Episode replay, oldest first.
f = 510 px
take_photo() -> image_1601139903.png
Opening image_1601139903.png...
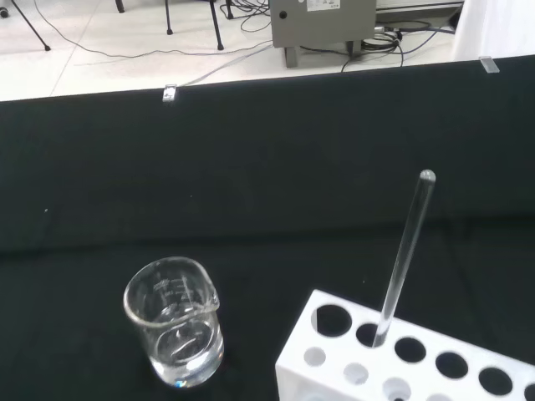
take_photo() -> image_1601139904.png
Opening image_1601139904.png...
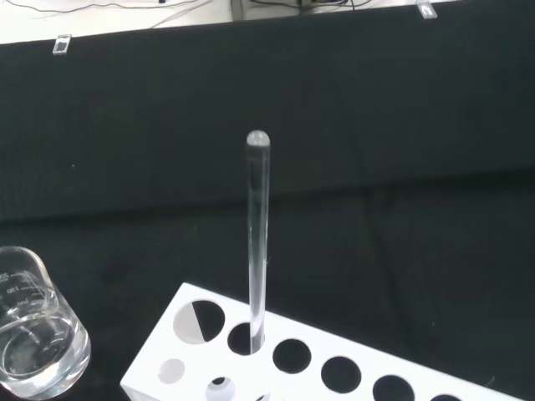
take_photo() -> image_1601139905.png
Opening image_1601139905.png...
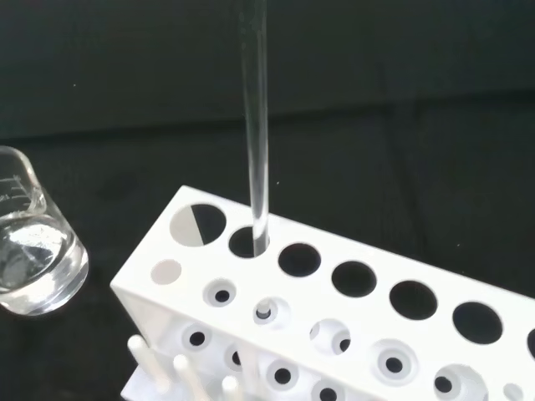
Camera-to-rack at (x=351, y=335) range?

9.0 inches

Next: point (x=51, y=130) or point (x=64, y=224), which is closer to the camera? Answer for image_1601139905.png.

point (x=64, y=224)

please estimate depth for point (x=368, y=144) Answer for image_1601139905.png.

16.6 inches

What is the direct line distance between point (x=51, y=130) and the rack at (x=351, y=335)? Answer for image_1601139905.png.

13.8 inches

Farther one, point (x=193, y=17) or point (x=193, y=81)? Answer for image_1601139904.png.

point (x=193, y=17)

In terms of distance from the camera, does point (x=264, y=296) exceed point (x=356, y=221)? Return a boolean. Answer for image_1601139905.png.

false

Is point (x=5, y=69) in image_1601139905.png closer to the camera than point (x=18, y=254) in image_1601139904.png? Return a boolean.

false

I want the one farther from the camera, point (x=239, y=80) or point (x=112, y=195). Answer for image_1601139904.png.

point (x=239, y=80)

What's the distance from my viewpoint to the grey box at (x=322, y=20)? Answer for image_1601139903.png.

86.0 inches

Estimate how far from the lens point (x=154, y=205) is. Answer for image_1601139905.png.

15.6 inches

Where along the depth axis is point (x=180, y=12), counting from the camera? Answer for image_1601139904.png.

88.0 inches

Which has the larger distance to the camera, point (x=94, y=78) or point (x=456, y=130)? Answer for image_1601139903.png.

point (x=94, y=78)

